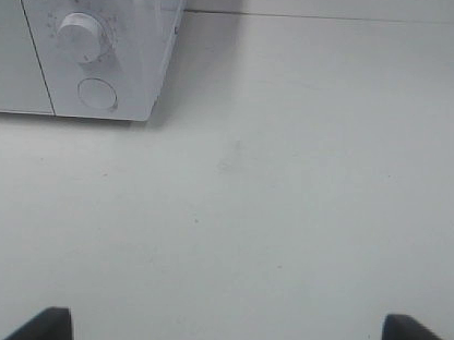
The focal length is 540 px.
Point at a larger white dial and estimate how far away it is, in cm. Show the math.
Position in the image: (82, 36)
Edge pixels: (66, 54), (98, 22)
Size in pixels = sqrt((98 - 66)**2 + (54 - 22)**2) = 45 px
True size ~ 3.9 cm
Depth = focal length * true size / size in pixels = 540 * 3.9 / 45 = 46.8 cm
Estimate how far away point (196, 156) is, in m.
0.513
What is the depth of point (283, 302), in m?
0.406
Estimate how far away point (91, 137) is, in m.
0.530
